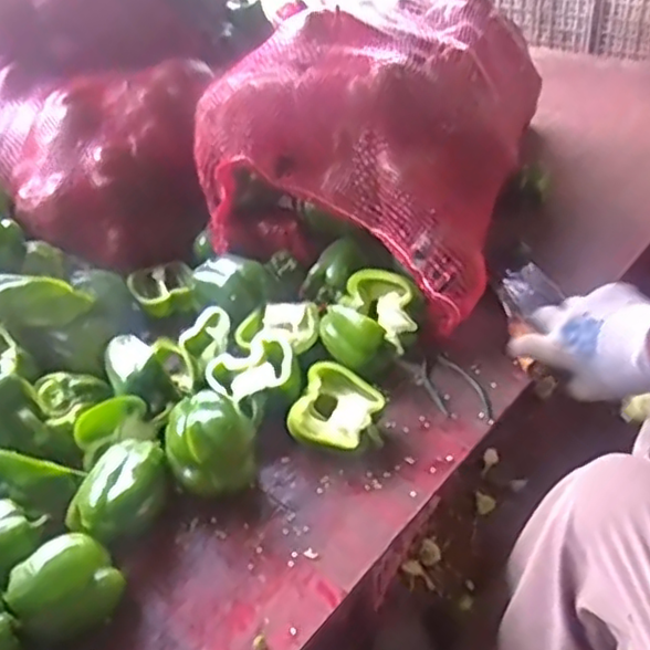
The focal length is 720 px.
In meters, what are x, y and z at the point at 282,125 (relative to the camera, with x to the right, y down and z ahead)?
(-0.054, -0.255, 0.913)

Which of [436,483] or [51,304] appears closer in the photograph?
[436,483]

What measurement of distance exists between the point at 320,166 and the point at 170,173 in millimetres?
239

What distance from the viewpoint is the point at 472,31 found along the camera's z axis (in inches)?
41.93

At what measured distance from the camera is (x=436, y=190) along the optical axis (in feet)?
2.963

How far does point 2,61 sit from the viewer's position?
1.165 meters

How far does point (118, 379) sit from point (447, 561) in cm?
58.7

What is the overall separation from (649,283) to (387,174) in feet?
1.872

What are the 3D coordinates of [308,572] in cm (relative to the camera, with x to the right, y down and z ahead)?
(-1.4, 21.4, 62.7)

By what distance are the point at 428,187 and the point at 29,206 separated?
1.870 feet

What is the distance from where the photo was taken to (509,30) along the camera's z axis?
117.0 centimetres

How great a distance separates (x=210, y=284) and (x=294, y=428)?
26.3 cm

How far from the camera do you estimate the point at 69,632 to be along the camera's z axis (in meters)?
0.583

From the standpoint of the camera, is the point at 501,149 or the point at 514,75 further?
the point at 514,75

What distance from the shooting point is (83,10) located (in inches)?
41.78

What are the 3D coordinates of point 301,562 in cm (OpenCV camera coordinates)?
(-2.1, 20.9, 63.7)

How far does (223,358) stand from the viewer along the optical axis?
811 mm

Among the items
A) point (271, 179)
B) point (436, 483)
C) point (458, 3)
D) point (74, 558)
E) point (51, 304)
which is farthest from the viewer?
point (458, 3)

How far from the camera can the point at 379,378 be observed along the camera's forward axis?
0.878 m

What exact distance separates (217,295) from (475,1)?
68.6cm

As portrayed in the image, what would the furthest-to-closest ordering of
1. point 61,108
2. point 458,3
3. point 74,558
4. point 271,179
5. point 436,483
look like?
point 458,3 > point 61,108 > point 271,179 > point 436,483 > point 74,558

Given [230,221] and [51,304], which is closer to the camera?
[51,304]

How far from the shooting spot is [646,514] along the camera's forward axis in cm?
55.0
